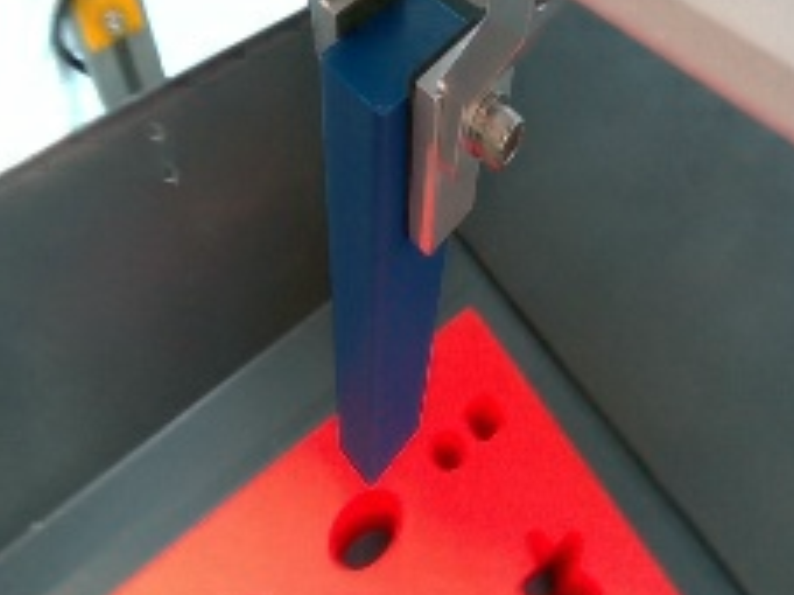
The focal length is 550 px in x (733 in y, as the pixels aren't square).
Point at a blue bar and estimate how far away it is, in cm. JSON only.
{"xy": [386, 295], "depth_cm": 15.8}
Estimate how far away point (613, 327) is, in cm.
34.3
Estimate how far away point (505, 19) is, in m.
0.103
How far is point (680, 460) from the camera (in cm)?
31.8
